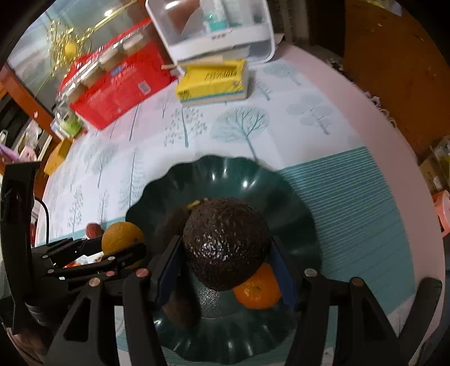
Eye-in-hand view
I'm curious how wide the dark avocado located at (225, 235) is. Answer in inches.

~2.3 in

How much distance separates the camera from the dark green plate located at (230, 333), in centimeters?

~13.1 cm

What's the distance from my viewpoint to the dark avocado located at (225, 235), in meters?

~0.097 m

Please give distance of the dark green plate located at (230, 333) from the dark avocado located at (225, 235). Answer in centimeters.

~12.1 cm

